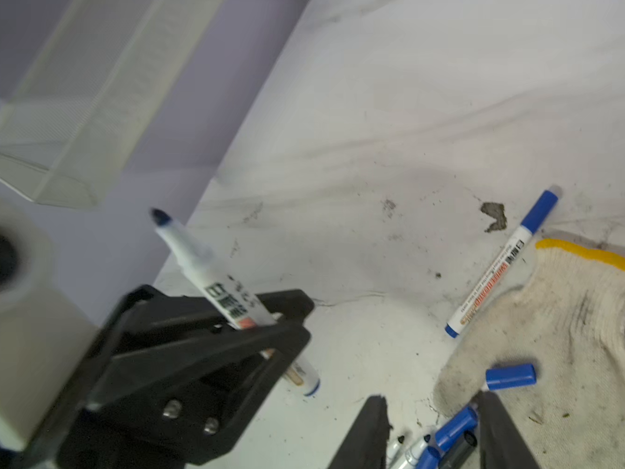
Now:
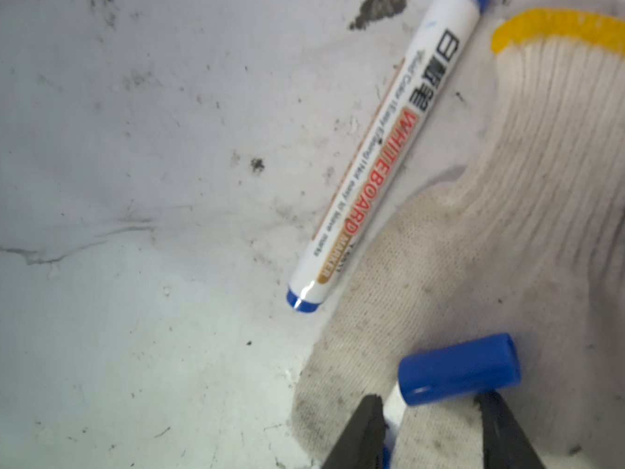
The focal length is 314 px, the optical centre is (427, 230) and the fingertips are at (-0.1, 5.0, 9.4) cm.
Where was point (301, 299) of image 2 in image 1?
[452, 329]
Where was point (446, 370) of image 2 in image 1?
[506, 376]
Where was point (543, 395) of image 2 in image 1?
[550, 382]
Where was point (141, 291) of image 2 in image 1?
[369, 324]
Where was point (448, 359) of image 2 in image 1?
[507, 371]
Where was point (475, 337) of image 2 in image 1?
[521, 355]
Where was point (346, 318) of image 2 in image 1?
[467, 343]
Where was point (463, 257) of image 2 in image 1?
[520, 320]
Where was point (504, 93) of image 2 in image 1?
[538, 262]
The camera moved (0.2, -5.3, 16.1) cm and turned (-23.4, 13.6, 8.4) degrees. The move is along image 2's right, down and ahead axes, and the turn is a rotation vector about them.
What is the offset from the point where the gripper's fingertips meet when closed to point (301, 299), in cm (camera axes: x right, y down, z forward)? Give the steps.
Same point in image 1: (452, 329)
Lens distortion: small, but non-square pixels can throw off triangulation
Estimated depth ~ 10.4 cm
Right of the camera = (x - centre x) * depth / focal length = (301 - 427) * 10.4 / 314 = -4.2 cm
Down from the camera = (y - centre y) * depth / focal length = (299 - 230) * 10.4 / 314 = 2.3 cm
Offset = (right, down, depth) - fingertips = (-4.2, 2.3, 10.4) - (-0.1, 5.0, 9.4) = (-4.1, -2.7, 1.0) cm
Would the fingertips close on that exact spot? no
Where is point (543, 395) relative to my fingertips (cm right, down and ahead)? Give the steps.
Same point in image 1: (550, 382)
Lens distortion: small
With the camera's turn undone = (550, 382) rotated by (23.4, -13.6, -8.4) degrees = (471, 228)
Disparity in y = 228 - 395 = -167 px
Pixels from centre = 228 - 230 = -2 px
Depth = (focal length * move down - pixels from centre * move ahead) / disparity = (314 * (-5.3) - (-2) * 16.1) / (-167) = (-1664.2 - (-32.2)) / (-167) = -1632 / (-167) = 9.8 cm
Right of the camera ~ 3.6 cm
Down from the camera ~ 4.8 cm
Offset = (right, down, depth) - fingertips = (3.6, 4.8, 9.8) - (-0.1, 5.0, 9.4) = (3.7, -0.2, 0.4) cm
Would the fingertips close on that exact spot? maybe
